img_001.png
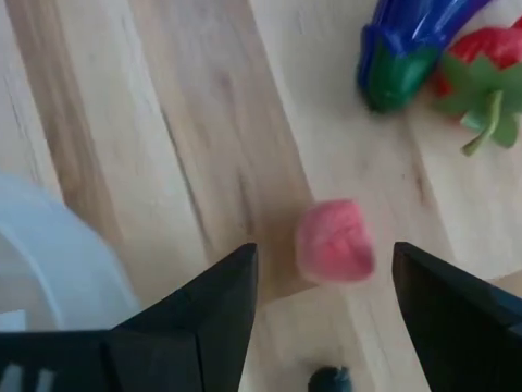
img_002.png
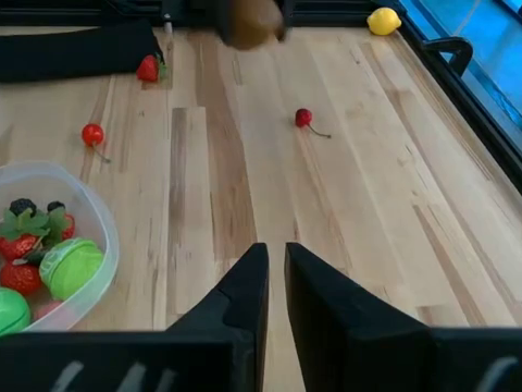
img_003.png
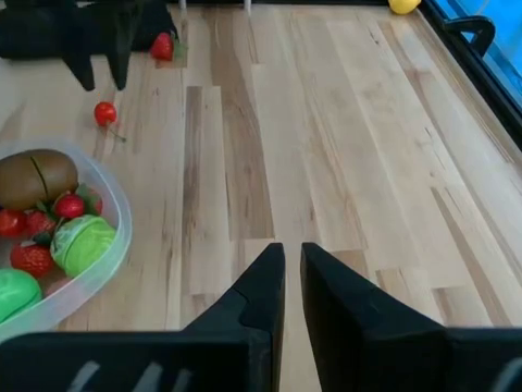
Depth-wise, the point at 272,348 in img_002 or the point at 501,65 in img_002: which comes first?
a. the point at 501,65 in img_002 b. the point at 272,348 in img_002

b.

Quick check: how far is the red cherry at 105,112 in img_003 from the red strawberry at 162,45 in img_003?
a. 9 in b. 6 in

b.

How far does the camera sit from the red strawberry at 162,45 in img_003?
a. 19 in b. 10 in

a.

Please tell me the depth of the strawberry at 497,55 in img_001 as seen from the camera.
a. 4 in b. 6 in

a.

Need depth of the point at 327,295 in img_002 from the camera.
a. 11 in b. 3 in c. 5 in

b.

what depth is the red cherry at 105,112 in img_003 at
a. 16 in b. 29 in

a.

